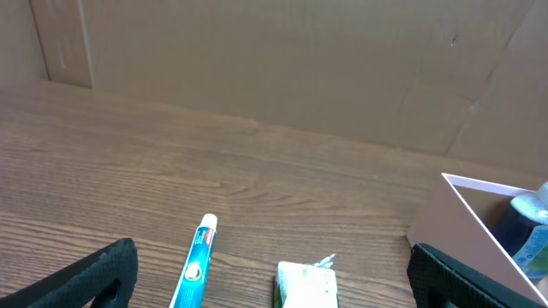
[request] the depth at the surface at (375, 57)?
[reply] roughly 53.7 centimetres
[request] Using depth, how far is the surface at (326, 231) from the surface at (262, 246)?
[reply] roughly 9.0 centimetres
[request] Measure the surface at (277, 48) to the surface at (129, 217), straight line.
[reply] roughly 39.8 centimetres
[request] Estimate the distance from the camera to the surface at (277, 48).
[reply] roughly 54.1 centimetres
